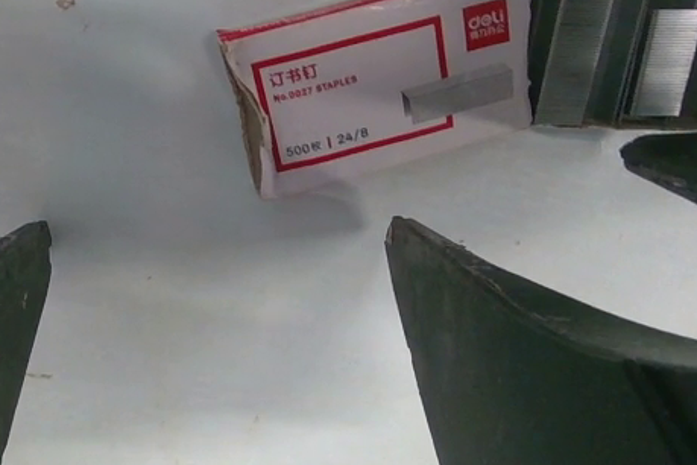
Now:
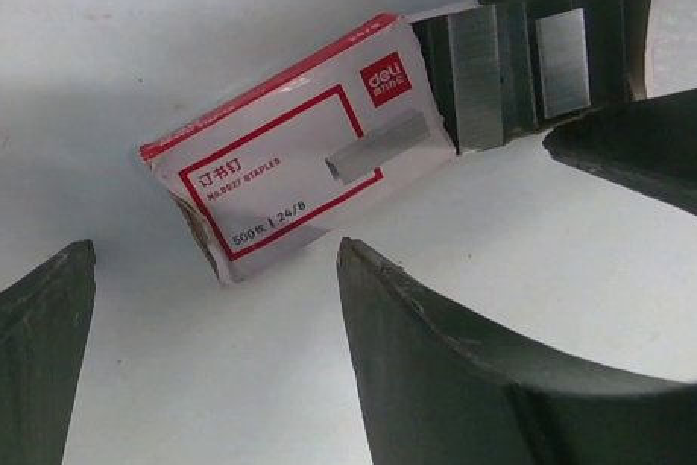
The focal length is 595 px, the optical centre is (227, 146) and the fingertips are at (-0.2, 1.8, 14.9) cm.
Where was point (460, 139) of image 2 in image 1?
[539, 109]
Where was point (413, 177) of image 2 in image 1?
[482, 136]
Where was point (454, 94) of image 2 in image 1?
[548, 61]
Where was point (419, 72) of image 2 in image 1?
[522, 26]
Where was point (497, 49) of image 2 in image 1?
[605, 26]
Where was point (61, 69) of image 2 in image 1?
out of view
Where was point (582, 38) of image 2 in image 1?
[693, 43]
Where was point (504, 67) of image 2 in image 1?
[605, 48]
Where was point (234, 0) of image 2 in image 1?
out of view
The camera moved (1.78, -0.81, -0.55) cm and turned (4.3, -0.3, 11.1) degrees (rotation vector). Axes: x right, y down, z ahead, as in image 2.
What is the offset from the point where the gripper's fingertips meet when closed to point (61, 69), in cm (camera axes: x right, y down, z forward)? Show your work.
Same point in image 1: out of view, so can't triangulate
Depth by eye ≈ 13.9 cm
Right of the camera = (x - centre x) · depth / focal length = (61 - 227) · 13.9 / 595 = -3.9 cm
Down from the camera = (y - centre y) · depth / focal length = (69 - 146) · 13.9 / 595 = -1.8 cm
Offset = (right, down, depth) - fingertips = (-3.9, -1.8, 13.9) - (-0.2, 1.8, 14.9) = (-3.7, -3.6, -1.0) cm
Is that point where the fingertips would close? no
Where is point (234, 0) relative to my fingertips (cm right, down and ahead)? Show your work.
Same point in image 1: out of view, so can't triangulate
Depth by eye ≈ 14.0 cm
Right of the camera = (x - centre x) · depth / focal length = (234 - 227) · 14.0 / 595 = 0.2 cm
Down from the camera = (y - centre y) · depth / focal length = (0 - 146) · 14.0 / 595 = -3.4 cm
Offset = (right, down, depth) - fingertips = (0.2, -3.4, 14.0) - (-0.2, 1.8, 14.9) = (0.4, -5.2, -0.9) cm
Is that point where the fingertips would close? no
